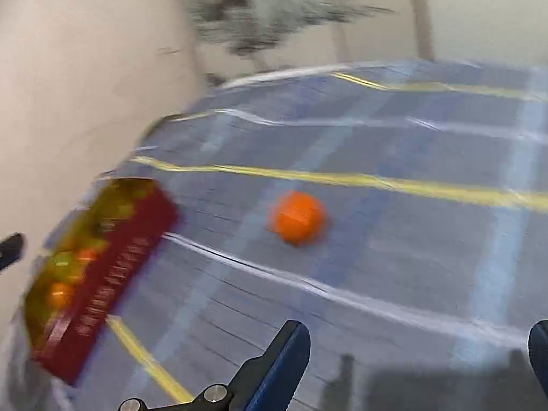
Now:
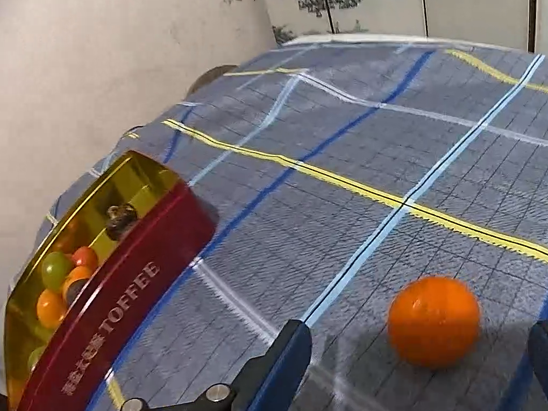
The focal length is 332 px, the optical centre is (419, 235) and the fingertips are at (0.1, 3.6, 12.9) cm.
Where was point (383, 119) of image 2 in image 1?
[293, 131]
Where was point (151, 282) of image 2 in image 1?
[136, 265]
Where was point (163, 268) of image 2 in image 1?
[144, 255]
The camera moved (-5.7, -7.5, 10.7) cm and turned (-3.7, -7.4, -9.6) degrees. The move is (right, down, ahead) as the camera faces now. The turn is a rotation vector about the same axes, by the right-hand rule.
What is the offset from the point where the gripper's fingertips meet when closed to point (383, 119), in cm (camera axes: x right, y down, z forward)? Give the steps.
In image 1: (293, 131)
Lens distortion: too large to triangulate
Estimated depth ≈ 28.2 cm
Right of the camera ≈ -3.2 cm
Down from the camera ≈ -10.4 cm
From the fingertips = (right, down, depth) - fingertips = (-3.2, -10.4, 28.2) - (0.1, 3.6, 12.9) = (-3.3, -14.0, 15.3) cm
Is that point where the fingertips would close? no
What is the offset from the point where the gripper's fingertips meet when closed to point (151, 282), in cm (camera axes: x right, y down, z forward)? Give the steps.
In image 1: (136, 265)
Lens distortion: too large to triangulate
Estimated depth ≈ 16.3 cm
Right of the camera ≈ -17.5 cm
Down from the camera ≈ 3.1 cm
From the fingertips = (right, down, depth) - fingertips = (-17.5, 3.1, 16.3) - (0.1, 3.6, 12.9) = (-17.6, -0.5, 3.4) cm
Is that point where the fingertips would close? no
